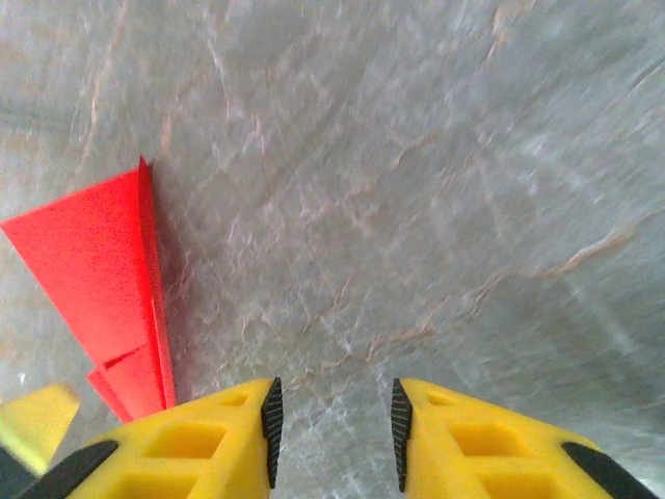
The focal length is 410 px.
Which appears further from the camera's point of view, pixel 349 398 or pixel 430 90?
pixel 349 398

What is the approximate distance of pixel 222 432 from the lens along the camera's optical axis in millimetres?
70

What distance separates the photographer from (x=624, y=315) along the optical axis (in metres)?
0.101

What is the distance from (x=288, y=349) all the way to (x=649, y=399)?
12.8 cm

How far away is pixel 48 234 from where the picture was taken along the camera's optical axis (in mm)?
231

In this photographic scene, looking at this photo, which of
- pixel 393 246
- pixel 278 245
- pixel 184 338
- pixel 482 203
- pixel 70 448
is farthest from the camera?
pixel 70 448

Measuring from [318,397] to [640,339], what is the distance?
0.380ft

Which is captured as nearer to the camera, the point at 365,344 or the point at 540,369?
the point at 540,369

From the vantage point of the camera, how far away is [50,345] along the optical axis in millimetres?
400

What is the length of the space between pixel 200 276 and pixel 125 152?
118 mm

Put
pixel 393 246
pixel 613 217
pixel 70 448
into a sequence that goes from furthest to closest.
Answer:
pixel 70 448
pixel 393 246
pixel 613 217

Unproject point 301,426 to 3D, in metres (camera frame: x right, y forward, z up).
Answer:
(-0.015, 0.177, -0.079)

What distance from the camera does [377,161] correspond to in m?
0.146

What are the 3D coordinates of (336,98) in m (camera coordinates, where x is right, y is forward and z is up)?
(0.000, 0.157, 0.057)

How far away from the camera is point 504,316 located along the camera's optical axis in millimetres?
120

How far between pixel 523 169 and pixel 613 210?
0.025m

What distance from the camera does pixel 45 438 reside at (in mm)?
168

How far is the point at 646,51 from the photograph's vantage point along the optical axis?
9.6cm

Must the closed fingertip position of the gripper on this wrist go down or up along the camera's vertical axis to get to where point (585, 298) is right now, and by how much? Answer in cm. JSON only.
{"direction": "up", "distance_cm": 2.1}

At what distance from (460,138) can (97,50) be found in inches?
11.72

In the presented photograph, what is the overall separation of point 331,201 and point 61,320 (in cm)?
34.3

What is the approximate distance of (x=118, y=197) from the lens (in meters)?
0.240

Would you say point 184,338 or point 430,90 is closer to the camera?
point 430,90

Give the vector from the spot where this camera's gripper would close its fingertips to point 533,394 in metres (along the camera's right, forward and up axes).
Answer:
(0.056, 0.022, -0.007)

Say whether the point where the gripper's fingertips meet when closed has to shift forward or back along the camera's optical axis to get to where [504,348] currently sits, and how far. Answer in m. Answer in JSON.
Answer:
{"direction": "forward", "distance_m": 0.027}

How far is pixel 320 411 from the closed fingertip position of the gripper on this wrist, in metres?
0.083

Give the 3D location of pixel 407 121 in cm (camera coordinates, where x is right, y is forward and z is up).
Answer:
(2.4, 13.8, 4.2)
